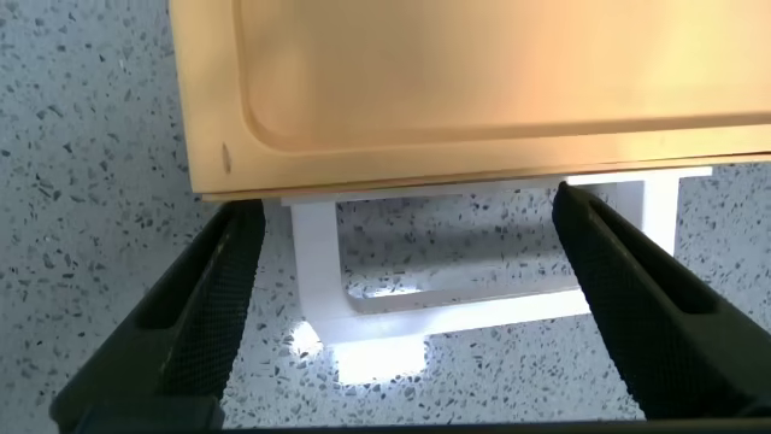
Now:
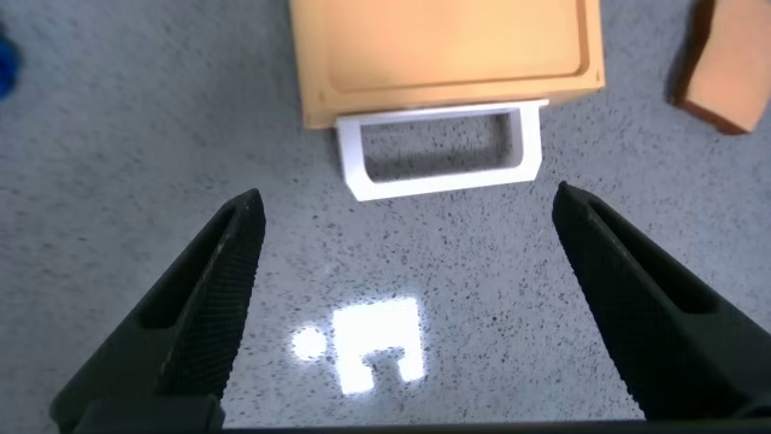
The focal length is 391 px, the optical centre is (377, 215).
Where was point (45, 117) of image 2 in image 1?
out of view
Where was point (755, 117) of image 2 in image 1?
out of view
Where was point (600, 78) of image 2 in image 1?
out of view
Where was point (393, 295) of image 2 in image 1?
out of view
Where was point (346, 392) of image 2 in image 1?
out of view
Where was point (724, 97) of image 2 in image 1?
out of view
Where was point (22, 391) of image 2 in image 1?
out of view
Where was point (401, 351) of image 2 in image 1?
out of view
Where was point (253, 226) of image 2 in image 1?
on the gripper
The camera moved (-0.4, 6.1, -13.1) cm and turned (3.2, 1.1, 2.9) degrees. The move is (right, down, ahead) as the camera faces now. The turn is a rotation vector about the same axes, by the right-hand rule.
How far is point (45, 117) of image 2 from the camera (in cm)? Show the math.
In image 1: out of view, so can't triangulate
Depth by eye ≈ 26.4 cm
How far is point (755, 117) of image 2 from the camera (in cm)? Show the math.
In image 1: out of view, so can't triangulate
Depth by eye ≈ 34.3 cm
